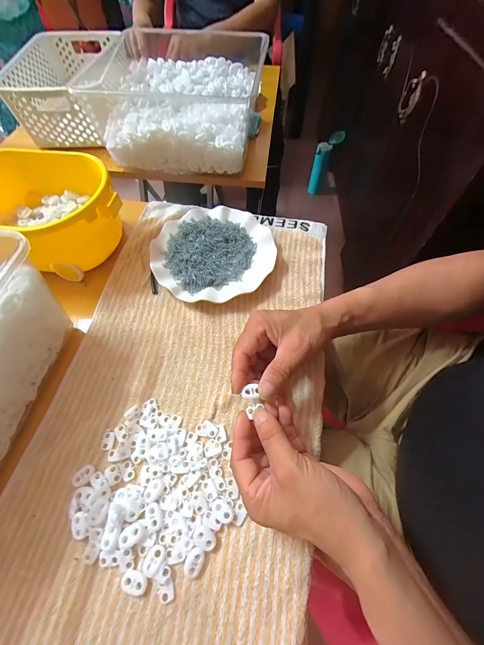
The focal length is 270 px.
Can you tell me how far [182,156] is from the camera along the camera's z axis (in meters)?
0.510

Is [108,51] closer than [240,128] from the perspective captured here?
No

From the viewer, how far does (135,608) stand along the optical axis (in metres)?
0.234

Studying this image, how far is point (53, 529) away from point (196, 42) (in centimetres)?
103.5

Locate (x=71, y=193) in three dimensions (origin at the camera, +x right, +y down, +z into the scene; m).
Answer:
(-0.272, -0.207, 0.439)

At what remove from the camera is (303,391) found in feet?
1.060

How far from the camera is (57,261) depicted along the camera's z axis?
0.380 metres

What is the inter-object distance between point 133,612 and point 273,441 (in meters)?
0.189

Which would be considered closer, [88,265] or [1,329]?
[1,329]

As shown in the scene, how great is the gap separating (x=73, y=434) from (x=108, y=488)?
74 mm

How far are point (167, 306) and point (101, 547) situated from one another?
0.266 m

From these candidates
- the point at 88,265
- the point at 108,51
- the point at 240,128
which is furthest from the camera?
the point at 108,51

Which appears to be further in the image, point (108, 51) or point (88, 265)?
point (108, 51)

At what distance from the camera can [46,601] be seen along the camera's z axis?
0.236 m

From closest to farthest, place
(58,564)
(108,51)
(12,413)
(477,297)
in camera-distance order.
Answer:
(58,564)
(12,413)
(477,297)
(108,51)

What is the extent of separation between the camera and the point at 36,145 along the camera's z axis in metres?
0.581

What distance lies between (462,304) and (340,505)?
0.278 metres

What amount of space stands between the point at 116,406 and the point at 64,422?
0.193 ft

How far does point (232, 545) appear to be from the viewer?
25.4 cm

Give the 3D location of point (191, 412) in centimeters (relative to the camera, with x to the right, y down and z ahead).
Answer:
(-5.8, 10.3, 31.5)

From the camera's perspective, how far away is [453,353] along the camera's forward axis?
37.4 centimetres

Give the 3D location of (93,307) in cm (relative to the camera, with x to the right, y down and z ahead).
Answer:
(-26.6, -2.7, 49.0)

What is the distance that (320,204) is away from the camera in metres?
1.370
